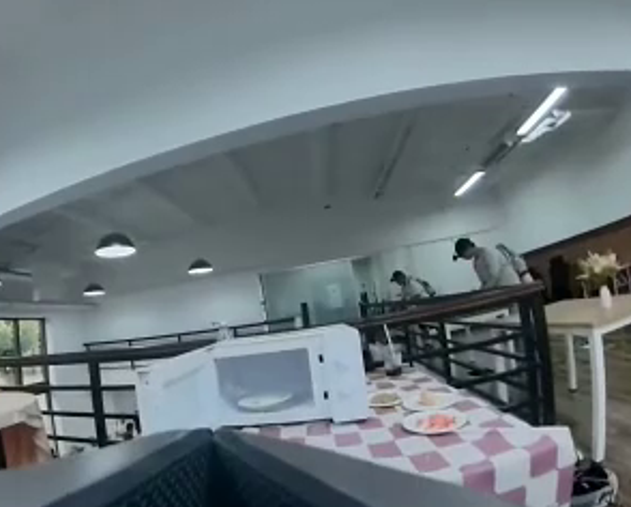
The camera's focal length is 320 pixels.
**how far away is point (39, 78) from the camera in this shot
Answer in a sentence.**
Measured from the camera, point (39, 78) is 1.92 meters away.

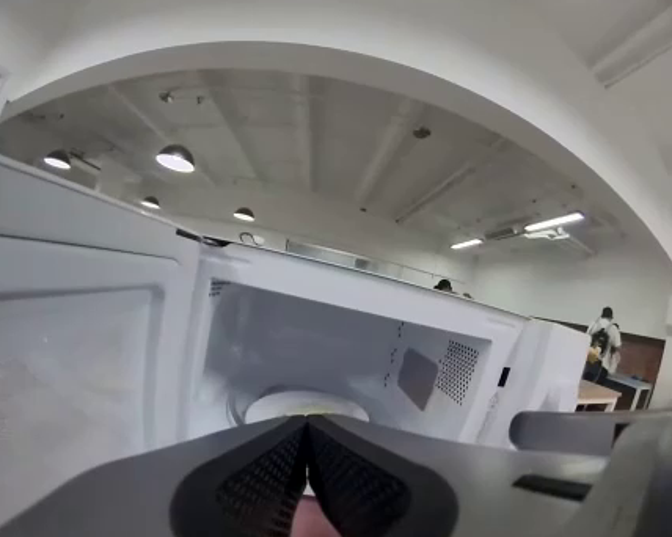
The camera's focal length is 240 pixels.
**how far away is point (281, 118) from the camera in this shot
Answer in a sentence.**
Measured from the camera, point (281, 118) is 2.86 meters away.

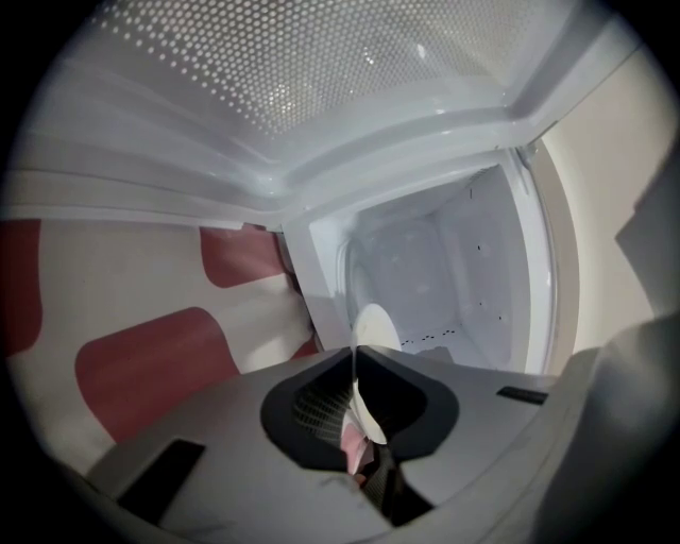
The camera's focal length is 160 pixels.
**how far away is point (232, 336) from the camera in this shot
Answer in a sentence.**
Measured from the camera, point (232, 336) is 0.09 meters away.

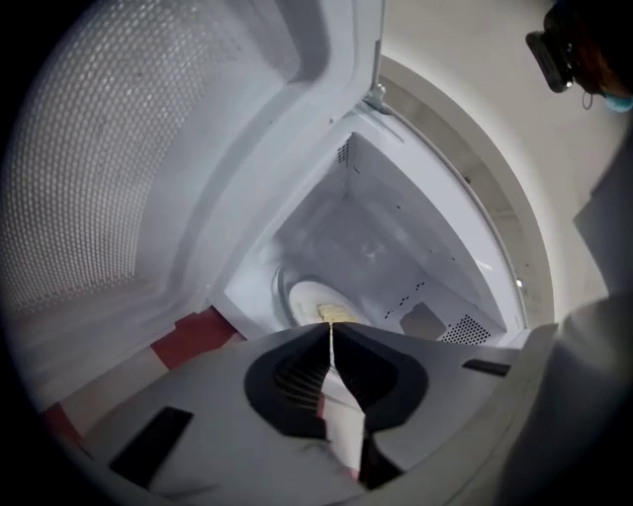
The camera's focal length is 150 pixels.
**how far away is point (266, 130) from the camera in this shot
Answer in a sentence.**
Measured from the camera, point (266, 130) is 0.05 meters away.

